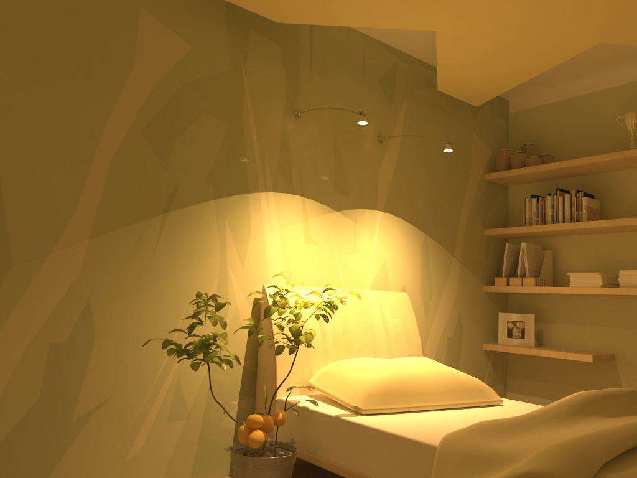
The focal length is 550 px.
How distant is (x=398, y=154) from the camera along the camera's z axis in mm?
3391

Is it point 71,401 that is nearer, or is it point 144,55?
point 71,401

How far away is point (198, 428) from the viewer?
8.07ft

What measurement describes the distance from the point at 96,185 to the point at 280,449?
1297 millimetres

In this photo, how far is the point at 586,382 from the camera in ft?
11.7

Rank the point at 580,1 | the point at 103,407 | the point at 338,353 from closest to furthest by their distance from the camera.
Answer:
the point at 103,407 < the point at 580,1 < the point at 338,353

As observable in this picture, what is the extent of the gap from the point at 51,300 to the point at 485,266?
2.84 metres

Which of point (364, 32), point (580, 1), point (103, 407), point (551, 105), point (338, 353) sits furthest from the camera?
point (551, 105)

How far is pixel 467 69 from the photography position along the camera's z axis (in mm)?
3105

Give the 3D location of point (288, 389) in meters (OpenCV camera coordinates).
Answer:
(-0.12, 0.61, 2.21)

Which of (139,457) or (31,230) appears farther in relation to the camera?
(139,457)

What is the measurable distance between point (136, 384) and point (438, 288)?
201 cm

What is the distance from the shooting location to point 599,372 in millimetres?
3502

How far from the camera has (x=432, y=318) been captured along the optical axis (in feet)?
11.5

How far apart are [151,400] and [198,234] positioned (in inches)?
29.3

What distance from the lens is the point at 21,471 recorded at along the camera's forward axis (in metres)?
2.01

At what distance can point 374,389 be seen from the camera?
2245 millimetres

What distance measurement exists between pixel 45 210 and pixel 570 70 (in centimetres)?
326

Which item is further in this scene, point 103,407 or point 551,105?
point 551,105

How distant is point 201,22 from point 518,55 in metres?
1.63

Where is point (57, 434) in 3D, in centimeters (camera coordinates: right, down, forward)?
(-99, 74, 210)

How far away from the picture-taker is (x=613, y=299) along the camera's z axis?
11.4 feet

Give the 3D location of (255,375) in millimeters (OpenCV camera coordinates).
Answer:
(-305, 659, 2661)
